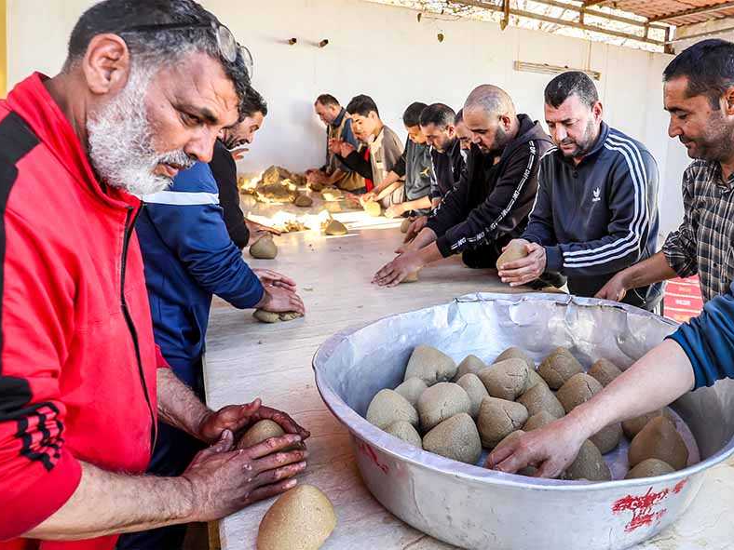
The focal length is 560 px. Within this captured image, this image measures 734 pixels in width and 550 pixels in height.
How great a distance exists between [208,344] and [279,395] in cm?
45

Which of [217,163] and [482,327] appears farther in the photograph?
[217,163]

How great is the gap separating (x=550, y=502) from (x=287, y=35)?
252 inches

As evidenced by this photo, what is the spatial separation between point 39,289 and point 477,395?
80 centimetres

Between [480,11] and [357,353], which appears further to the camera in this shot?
[480,11]

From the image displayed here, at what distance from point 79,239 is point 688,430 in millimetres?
1160

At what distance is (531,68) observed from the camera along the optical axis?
814cm

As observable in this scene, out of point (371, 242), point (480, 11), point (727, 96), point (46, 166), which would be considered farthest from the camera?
point (480, 11)

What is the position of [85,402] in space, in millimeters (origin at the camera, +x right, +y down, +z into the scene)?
(-422, 191, 852)

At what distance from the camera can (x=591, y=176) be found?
6.87 ft

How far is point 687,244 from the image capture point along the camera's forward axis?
1.76 m

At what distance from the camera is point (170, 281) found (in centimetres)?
160

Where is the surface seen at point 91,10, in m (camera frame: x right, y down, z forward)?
(-0.39, -0.38, 0.82)

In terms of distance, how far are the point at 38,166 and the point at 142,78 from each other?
19cm

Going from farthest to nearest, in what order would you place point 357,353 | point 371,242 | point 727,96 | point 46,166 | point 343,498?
point 371,242
point 727,96
point 357,353
point 343,498
point 46,166

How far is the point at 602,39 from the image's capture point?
27.3 feet

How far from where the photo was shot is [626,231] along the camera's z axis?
6.51ft

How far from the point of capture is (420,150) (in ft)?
12.7

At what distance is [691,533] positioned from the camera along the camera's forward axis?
83 centimetres

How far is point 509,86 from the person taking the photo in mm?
8053

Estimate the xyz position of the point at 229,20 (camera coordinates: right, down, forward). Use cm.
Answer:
(-144, -267, 594)

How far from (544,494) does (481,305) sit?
778 millimetres

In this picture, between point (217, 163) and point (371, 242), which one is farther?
point (371, 242)
